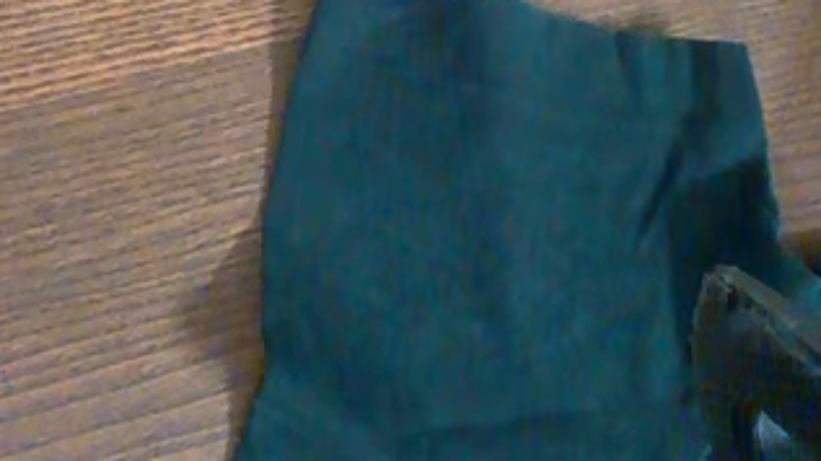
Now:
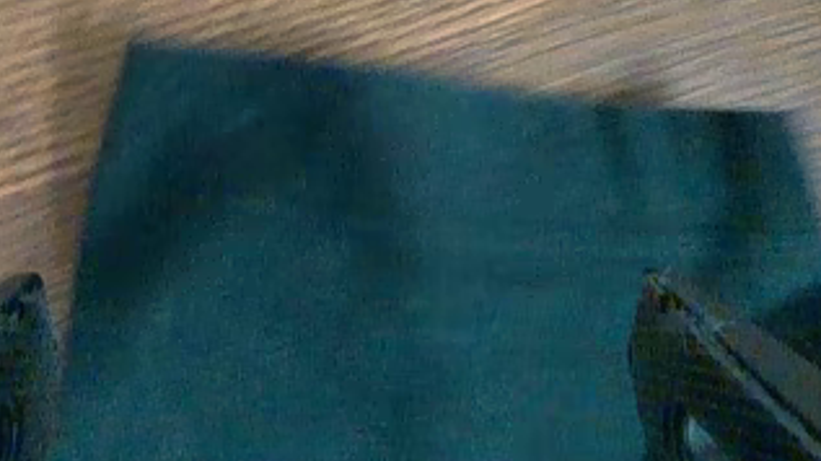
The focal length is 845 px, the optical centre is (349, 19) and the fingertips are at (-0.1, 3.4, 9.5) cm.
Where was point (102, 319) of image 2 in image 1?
[299, 132]
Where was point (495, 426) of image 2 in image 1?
[538, 223]
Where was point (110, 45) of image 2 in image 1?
out of view
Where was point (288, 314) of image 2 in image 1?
[415, 138]
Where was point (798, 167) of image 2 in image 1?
[746, 84]
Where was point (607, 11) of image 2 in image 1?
out of view
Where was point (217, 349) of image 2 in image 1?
[369, 156]
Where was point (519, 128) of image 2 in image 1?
[569, 39]
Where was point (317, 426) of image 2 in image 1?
[427, 209]
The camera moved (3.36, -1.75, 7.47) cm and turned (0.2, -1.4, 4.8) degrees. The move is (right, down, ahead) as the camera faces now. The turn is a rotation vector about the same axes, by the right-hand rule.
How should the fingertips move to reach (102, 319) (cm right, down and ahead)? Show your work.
Match in image 1: (299, 132)
Lens distortion: small
With the camera's turn undone = (299, 132) rotated by (-0.2, 1.4, -4.8) degrees = (329, 138)
Parallax in x = 329 − 102 = 227 px
Pixels from centre = 329 − 349 = -20 px
Depth = (focal length × move right − pixels from centre × move ahead) / parallax = (845 × 3.36 − (-20) × 7.47) / 227 = (2839.2 − (-149.4)) / 227 = 2988.6 / 227 = 13.2 cm
Right of the camera = (x − centre x) × depth / focal length = (102 − 349) × 13.2 / 845 = -3.9 cm
Down from the camera = (y − centre y) × depth / focal length = (319 − 19) × 13.2 / 845 = 4.7 cm
Offset = (right, down, depth) − fingertips = (-3.9, 4.7, 13.2) − (-0.1, 3.4, 9.5) = (-3.8, 1.3, 3.7) cm
Between the fingers? no
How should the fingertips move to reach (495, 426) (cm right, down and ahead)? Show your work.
Match in image 1: (538, 223)
Lens distortion: small
With the camera's turn undone = (538, 223) rotated by (-0.2, 1.4, -4.8) degrees = (577, 210)
Parallax in y = 210 − 426 = -216 px
Pixels from centre = 210 − 19 = 191 px
Depth = (focal length × move down − pixels from centre × move ahead) / parallax = (845 × (-1.75) − 191 × 7.47) / (-216) = (-1478.75 − 1426.77) / (-216) = -2905.52 / (-216) = 13.5 cm
Right of the camera = (x − centre x) × depth / focal length = (495 − 349) × 13.5 / 845 = 2.3 cm
Down from the camera = (y − centre y) × depth / focal length = (426 − 19) × 13.5 / 845 = 6.5 cm
Offset = (right, down, depth) − fingertips = (2.3, 6.5, 13.5) − (-0.1, 3.4, 9.5) = (2.4, 3.1, 4.0) cm
Between the fingers? no
